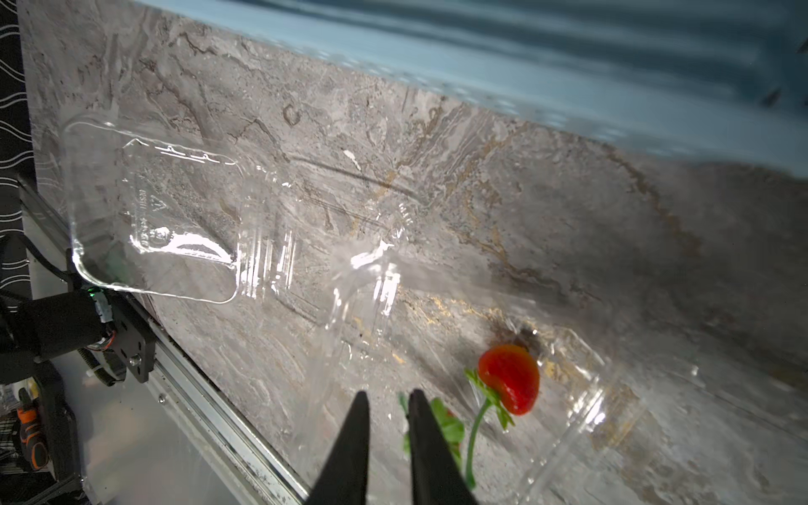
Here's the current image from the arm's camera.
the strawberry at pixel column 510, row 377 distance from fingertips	0.05 m
